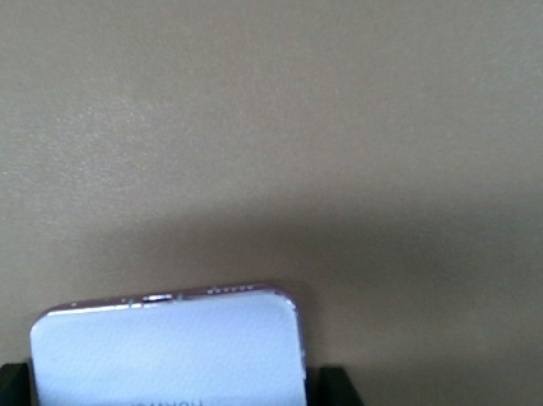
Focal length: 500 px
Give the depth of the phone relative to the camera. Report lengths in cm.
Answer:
13.5cm
